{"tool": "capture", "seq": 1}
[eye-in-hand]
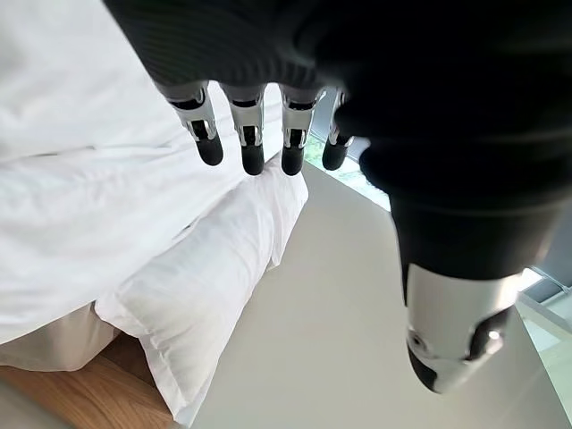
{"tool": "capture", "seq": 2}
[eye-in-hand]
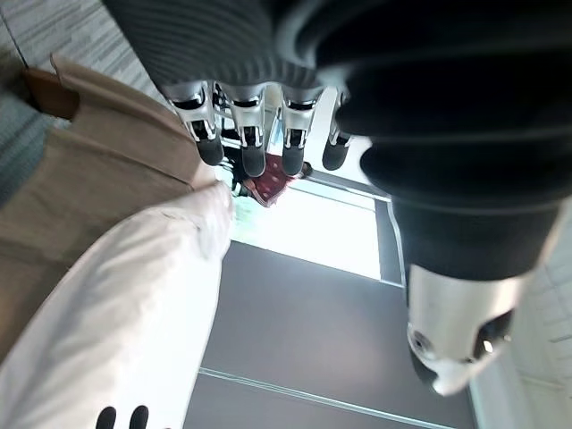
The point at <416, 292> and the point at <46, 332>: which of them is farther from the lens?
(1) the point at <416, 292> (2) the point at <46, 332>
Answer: 2
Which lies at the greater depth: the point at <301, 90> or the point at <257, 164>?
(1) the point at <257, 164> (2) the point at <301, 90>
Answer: 1
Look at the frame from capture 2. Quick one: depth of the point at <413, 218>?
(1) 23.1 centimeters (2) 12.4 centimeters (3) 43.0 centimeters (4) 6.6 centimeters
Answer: 4
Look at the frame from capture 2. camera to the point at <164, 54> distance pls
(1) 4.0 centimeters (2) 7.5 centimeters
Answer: 2
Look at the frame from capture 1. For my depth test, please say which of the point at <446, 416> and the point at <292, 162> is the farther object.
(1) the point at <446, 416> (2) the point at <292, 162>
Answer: 1
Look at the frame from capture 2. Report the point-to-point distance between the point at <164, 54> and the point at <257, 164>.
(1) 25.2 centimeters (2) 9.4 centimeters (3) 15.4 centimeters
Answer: 2
